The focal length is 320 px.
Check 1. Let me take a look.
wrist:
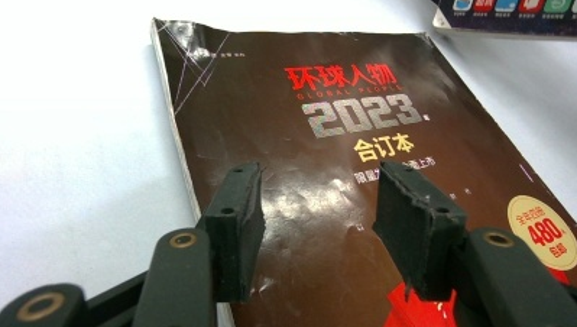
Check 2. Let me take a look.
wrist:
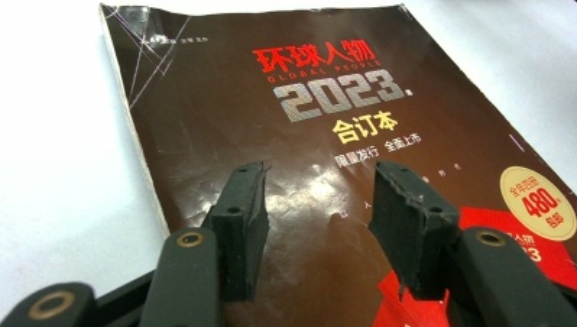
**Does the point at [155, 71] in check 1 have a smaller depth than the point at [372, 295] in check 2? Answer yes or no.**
No

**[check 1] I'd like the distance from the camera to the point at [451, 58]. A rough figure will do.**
About 254 millimetres

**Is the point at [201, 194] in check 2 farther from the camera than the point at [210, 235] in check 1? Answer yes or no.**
Yes

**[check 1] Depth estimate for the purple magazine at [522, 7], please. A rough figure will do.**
About 233 millimetres

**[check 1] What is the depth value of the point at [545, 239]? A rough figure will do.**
About 175 millimetres

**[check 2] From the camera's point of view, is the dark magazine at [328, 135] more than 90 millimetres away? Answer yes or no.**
Yes

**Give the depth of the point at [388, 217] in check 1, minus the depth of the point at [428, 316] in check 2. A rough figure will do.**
-27 millimetres

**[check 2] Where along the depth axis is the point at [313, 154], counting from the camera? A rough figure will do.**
About 145 millimetres

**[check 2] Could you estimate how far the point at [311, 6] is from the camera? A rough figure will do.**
About 214 millimetres

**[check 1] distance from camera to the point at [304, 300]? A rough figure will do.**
About 120 millimetres

